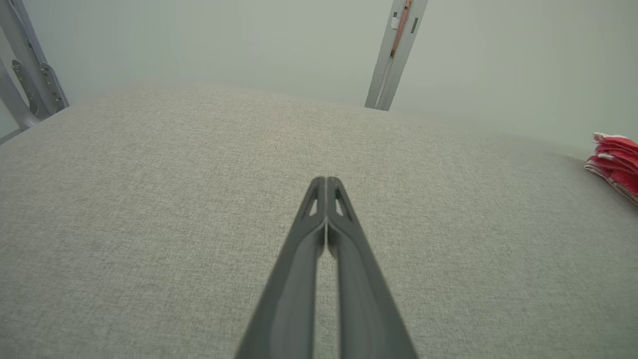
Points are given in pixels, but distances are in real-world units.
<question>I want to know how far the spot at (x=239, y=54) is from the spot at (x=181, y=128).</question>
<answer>18.7 inches</answer>
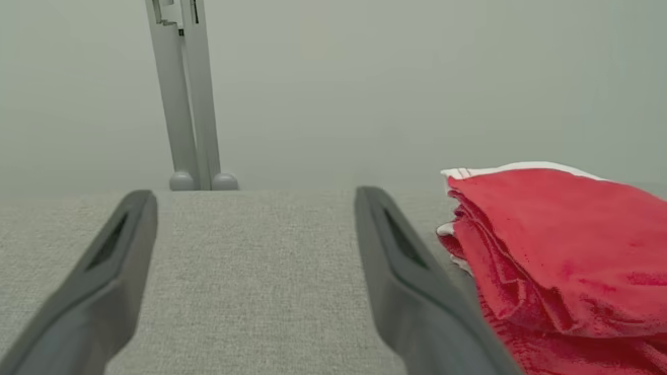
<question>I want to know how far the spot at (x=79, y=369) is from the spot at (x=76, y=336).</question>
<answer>0.2 inches</answer>
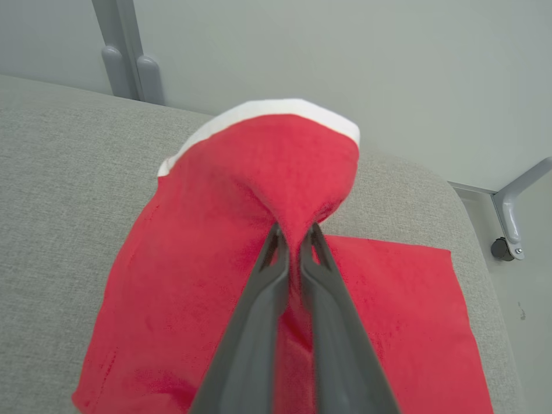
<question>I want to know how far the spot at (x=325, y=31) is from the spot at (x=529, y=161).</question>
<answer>22.7 inches</answer>
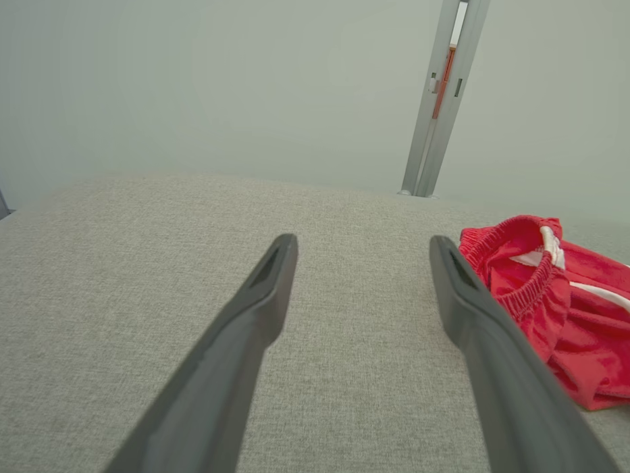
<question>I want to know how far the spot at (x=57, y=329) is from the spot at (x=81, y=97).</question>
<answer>26.4 inches</answer>
